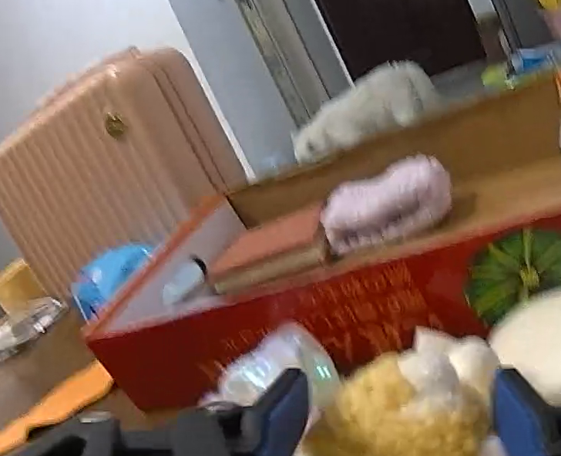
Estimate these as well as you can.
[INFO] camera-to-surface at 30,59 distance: 310.2 cm
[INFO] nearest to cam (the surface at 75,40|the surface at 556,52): the surface at 556,52
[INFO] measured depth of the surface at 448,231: 39.9 cm
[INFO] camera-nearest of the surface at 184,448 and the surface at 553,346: the surface at 184,448
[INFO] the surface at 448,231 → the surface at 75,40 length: 305.6 cm
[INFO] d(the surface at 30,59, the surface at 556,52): 292.0 cm
